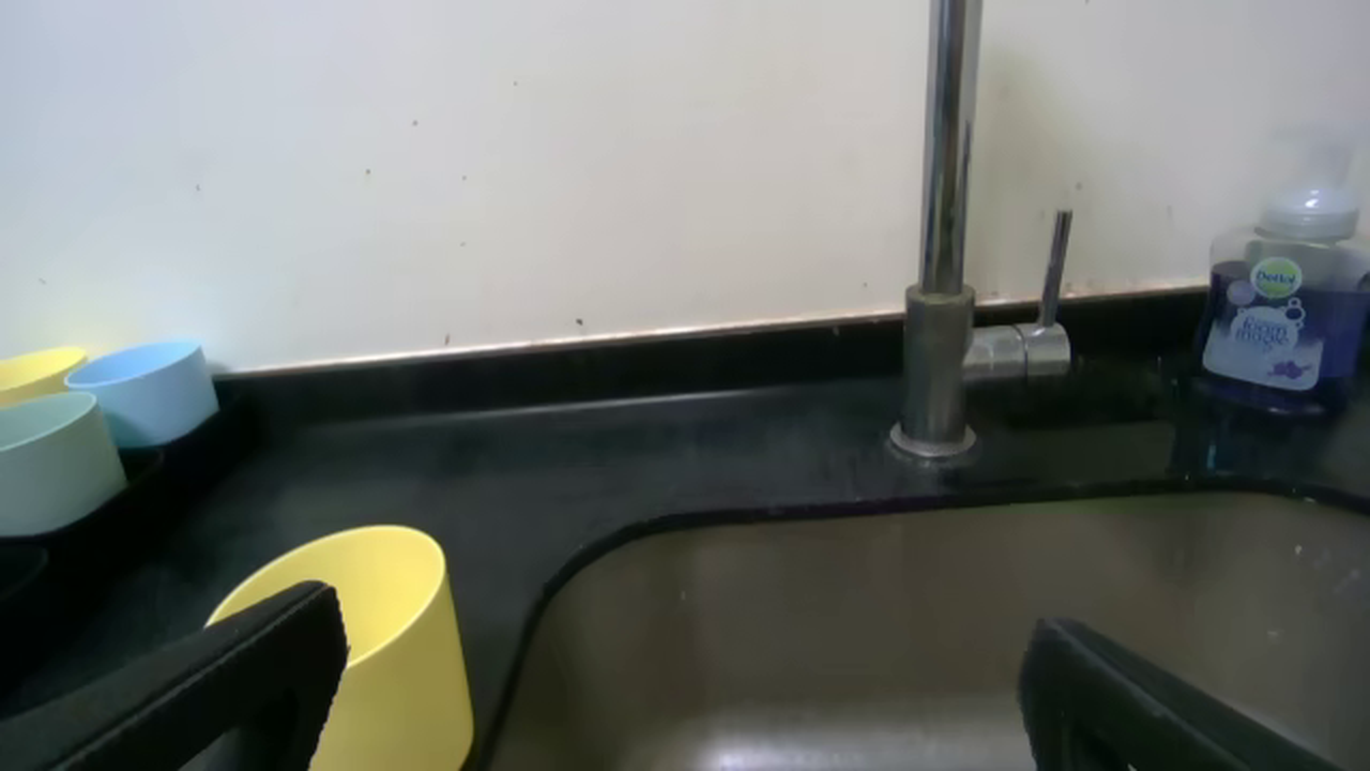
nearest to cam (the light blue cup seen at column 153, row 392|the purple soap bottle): purple soap bottle
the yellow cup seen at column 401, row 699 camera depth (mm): 217
